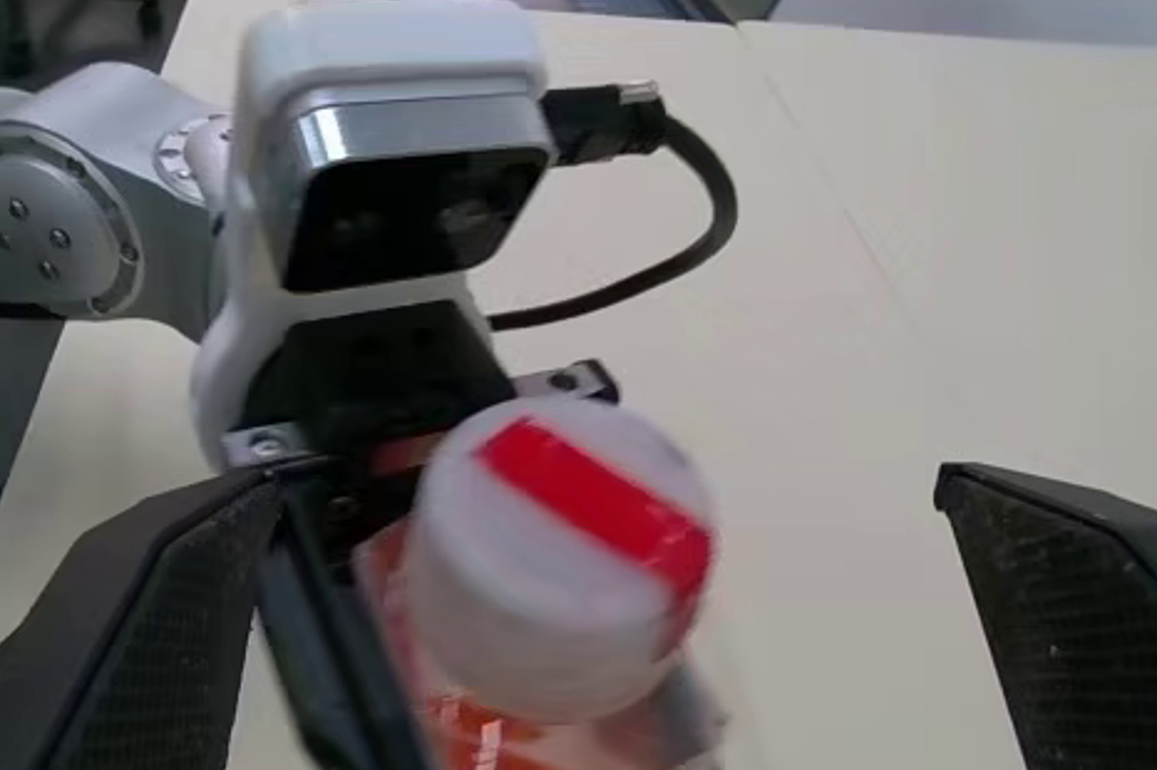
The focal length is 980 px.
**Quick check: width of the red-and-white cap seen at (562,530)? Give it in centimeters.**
3.5 cm

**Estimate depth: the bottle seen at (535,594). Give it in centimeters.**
11.0 cm

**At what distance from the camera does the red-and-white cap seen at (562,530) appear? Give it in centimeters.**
11.5 cm

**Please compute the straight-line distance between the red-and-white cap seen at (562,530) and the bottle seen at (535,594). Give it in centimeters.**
0.9 cm

